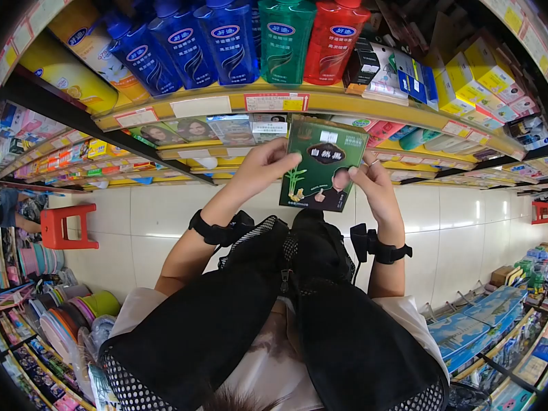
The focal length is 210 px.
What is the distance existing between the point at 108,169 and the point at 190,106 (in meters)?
0.77

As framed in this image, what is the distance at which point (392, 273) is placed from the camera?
0.29 meters

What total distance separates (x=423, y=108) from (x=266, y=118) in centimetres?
33.0

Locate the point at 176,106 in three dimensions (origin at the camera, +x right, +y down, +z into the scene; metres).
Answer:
(-0.151, -0.153, 0.275)

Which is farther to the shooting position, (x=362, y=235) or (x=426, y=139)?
(x=426, y=139)

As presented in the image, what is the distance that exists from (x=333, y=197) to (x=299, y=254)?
5.94 inches

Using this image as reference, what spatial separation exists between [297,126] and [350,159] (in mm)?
82

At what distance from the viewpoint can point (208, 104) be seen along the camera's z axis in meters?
0.28

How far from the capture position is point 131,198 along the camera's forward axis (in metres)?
1.24

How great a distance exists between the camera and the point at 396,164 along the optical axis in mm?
796

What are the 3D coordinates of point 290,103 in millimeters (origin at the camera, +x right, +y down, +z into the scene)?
(24, -152, 289)

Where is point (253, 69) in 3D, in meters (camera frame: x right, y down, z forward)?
(-0.029, -0.184, 0.243)

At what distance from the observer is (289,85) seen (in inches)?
10.45

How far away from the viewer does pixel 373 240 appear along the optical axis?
317 millimetres

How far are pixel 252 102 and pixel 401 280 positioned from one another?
14.73 inches

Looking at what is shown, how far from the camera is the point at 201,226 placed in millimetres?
289

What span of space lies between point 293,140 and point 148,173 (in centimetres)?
80.1

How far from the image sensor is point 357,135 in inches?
9.49

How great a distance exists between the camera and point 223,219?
0.30 metres
